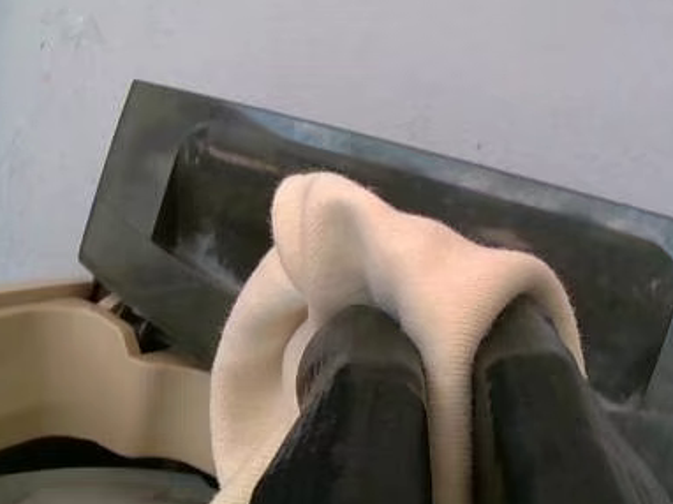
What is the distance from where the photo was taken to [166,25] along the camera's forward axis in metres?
0.70

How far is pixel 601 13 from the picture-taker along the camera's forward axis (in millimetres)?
520

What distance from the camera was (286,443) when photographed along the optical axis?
65 millimetres

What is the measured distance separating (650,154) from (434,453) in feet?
1.58

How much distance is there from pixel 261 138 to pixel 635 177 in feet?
0.87

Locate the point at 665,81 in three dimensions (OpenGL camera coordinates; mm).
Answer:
(233, 120, -497)

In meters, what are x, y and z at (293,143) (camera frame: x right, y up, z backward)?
(-0.024, 0.061, -0.409)

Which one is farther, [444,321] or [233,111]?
[233,111]

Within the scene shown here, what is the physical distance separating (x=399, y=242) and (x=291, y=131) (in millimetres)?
332

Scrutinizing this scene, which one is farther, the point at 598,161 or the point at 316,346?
the point at 598,161

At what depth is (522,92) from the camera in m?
0.54

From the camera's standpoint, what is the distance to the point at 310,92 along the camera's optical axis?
0.62m

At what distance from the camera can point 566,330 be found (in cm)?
8.5

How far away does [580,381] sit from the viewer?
2.65 inches

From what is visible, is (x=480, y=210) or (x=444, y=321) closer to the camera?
(x=444, y=321)

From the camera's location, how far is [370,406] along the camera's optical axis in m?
0.06

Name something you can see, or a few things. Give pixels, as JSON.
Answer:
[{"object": "raised lid", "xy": [458, 210]}]

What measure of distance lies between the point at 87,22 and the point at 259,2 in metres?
0.20
